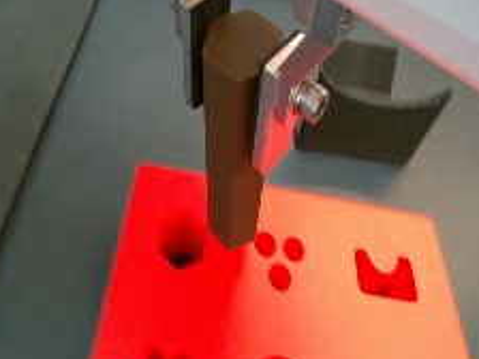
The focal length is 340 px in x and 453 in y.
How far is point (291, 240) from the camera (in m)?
0.24
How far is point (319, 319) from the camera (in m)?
0.21
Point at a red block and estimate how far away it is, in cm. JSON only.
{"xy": [345, 310], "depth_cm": 21.6}
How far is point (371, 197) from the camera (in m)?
0.33
